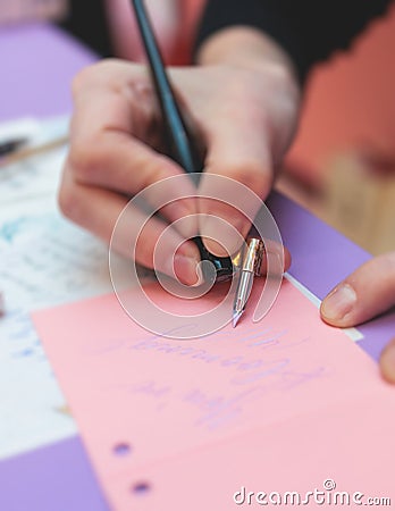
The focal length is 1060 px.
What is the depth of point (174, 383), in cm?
31.5
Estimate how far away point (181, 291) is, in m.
0.358
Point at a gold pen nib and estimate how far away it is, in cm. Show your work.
Position in the image: (248, 276)
Endpoints: (234, 327), (257, 239)
Size in pixels = √((257 - 234)² + (327 - 239)²) = 91 px
Physical size ≈ 3.0 cm
Distance = focal length × physical size / size in pixels = 1060 × 3.0 / 91 = 34.9 cm
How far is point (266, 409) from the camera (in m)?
0.307
